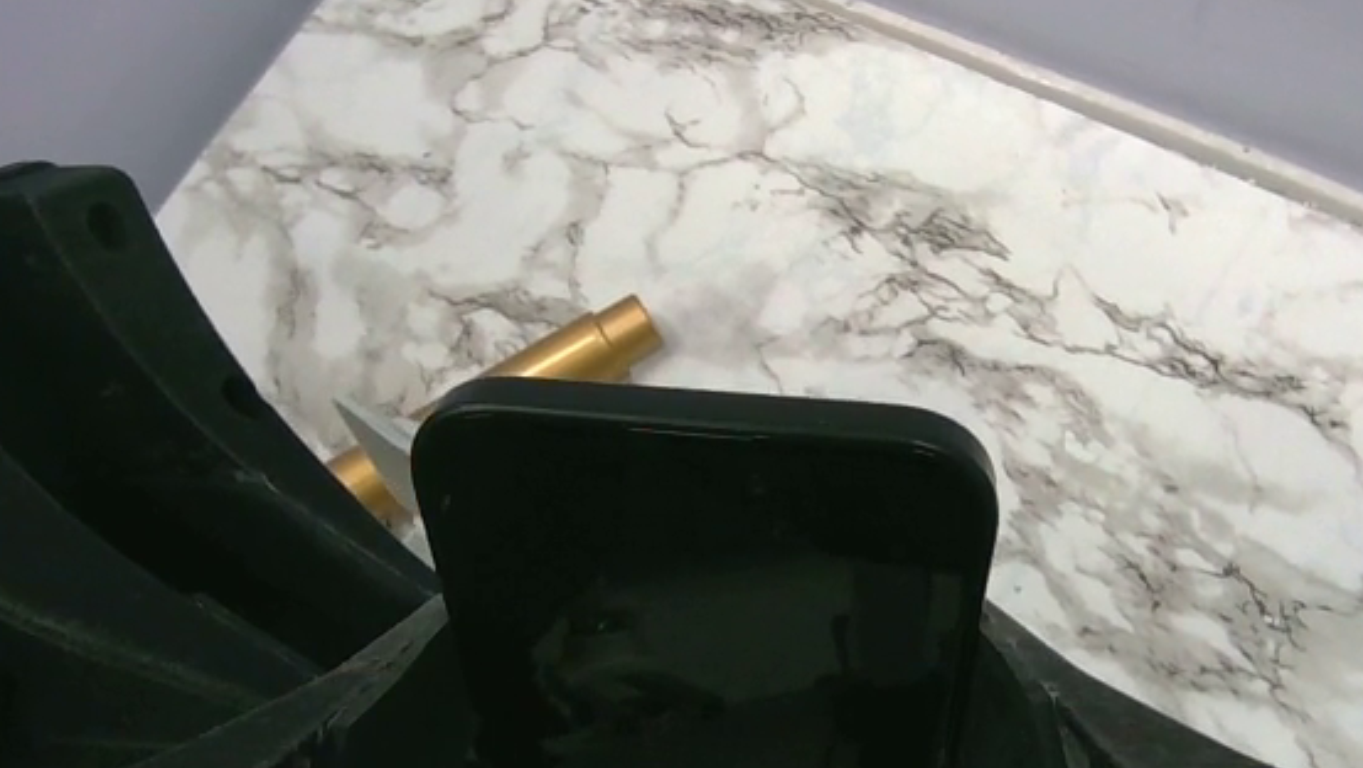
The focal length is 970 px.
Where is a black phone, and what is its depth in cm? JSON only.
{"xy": [714, 596], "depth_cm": 12.3}
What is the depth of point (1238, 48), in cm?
35.7
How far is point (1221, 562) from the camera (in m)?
0.347
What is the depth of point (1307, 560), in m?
0.339
